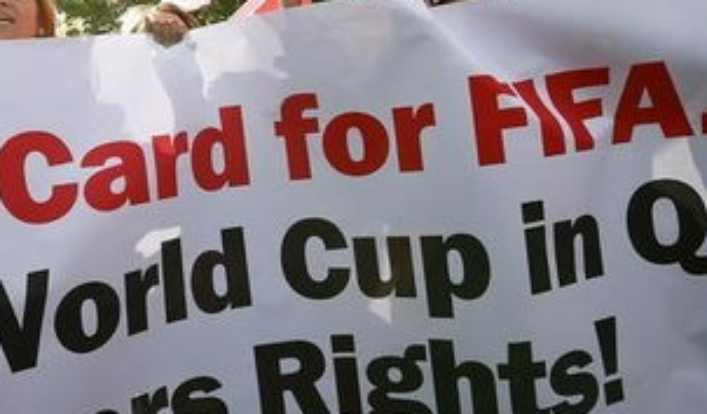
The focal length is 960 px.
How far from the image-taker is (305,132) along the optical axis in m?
2.39

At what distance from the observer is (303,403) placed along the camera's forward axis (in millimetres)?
2354

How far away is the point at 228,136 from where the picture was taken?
93.5 inches

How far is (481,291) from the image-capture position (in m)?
2.33

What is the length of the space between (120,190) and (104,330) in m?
0.34

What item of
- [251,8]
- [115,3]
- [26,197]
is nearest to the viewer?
[26,197]

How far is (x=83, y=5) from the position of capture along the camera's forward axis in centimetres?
2465

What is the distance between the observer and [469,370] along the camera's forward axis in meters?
2.34

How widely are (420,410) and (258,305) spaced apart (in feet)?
1.53

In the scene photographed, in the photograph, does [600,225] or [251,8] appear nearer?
[600,225]

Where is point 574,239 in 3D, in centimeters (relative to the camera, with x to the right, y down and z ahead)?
(53, 8, 235)

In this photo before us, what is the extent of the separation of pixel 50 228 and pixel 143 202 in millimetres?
231

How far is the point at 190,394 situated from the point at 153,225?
1.37ft

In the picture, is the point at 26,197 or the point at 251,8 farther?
the point at 251,8

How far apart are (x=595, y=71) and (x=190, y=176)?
3.39 feet

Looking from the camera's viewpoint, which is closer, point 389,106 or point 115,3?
point 389,106

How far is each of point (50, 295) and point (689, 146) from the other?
157 cm

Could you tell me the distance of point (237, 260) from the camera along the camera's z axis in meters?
2.35

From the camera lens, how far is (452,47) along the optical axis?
7.79 ft

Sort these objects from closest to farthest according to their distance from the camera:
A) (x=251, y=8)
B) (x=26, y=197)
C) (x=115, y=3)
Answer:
(x=26, y=197)
(x=251, y=8)
(x=115, y=3)

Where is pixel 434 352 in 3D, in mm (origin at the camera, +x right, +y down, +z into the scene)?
(192, 349, 2344)

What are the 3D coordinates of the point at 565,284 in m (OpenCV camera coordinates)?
(0.50, 0.18, 2.33)

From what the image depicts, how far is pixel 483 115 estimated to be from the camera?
7.74ft
